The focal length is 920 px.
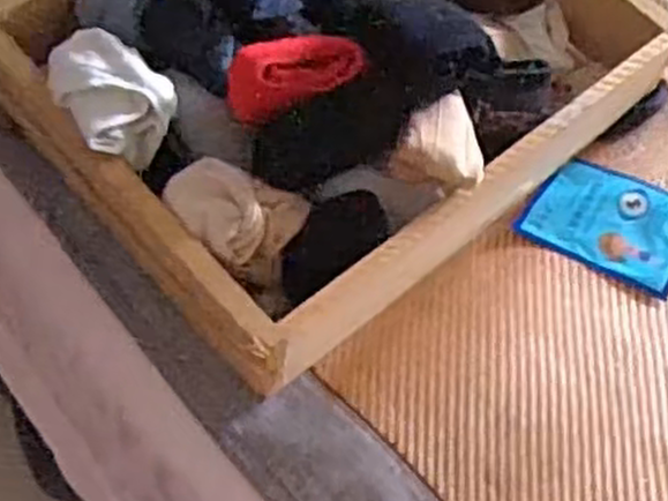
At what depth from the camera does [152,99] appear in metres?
0.53

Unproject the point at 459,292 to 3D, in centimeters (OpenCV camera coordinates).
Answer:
(7.9, 2.6, 57.2)

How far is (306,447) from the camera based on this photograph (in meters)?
0.52

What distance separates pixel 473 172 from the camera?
52.4cm

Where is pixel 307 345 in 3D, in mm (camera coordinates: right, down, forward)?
(-14, 53, 517)

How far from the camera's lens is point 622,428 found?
1.701ft

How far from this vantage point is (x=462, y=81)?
1.834ft

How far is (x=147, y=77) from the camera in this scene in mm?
539

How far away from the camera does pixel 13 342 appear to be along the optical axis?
0.72m

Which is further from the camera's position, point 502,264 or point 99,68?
point 502,264

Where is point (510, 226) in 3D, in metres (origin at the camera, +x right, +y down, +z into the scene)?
(0.117, -0.016, 0.603)

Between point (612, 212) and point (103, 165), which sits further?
point (612, 212)

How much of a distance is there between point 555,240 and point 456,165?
0.12 meters

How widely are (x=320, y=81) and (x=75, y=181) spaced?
0.549 feet

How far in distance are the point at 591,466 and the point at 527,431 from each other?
40mm

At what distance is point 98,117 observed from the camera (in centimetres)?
52.1

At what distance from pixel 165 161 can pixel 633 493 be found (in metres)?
0.33

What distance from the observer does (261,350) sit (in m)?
0.49

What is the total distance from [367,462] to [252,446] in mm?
66

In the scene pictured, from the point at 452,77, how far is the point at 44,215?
0.29 m
